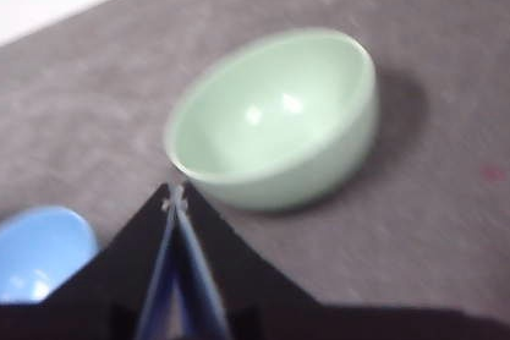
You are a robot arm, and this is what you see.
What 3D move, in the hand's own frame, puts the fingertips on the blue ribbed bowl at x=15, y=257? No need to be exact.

11 cm to the left, 17 cm down, 20 cm forward

